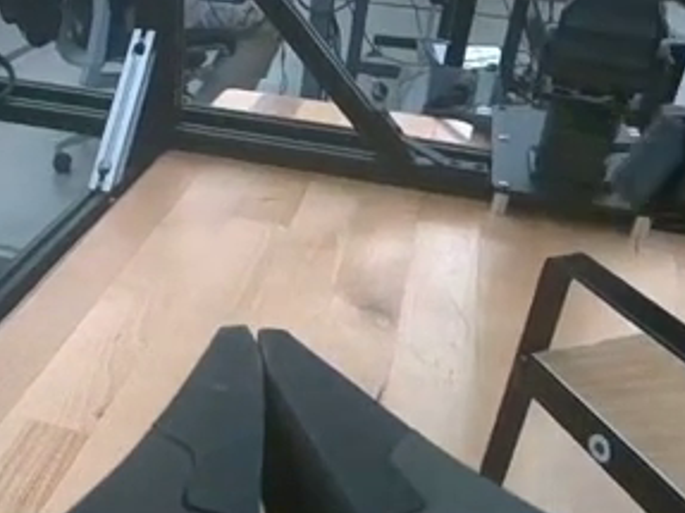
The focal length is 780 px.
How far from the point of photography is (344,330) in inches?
19.73

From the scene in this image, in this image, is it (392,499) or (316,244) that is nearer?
(392,499)

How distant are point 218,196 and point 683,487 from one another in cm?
48.8

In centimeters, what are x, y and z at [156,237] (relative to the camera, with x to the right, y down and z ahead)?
(-14.2, -1.5, 57.4)

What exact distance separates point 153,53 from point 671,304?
450mm

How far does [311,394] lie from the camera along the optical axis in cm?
8.3

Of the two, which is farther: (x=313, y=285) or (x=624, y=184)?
(x=313, y=285)

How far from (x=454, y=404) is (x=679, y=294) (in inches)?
8.87

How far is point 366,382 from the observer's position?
18.08 inches

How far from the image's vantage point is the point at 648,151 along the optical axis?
28.0 centimetres

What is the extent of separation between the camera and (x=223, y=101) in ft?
2.61

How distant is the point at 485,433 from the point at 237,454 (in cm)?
38.7

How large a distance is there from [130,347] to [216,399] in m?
0.40

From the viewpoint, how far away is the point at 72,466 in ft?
1.20

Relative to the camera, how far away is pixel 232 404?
0.08 m

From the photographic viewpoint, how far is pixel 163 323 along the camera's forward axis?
1.578 ft

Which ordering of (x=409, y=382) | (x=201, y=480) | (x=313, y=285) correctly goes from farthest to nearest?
(x=313, y=285) > (x=409, y=382) > (x=201, y=480)

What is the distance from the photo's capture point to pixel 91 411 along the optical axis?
40.2 centimetres

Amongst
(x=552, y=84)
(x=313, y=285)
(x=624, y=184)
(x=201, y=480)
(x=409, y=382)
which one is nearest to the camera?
(x=201, y=480)

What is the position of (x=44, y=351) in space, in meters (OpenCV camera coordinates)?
(-0.177, 0.057, 0.438)

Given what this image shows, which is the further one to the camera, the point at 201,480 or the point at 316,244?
the point at 316,244

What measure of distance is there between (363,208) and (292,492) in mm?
573

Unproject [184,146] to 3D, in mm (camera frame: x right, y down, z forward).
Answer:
(-149, -104, 717)
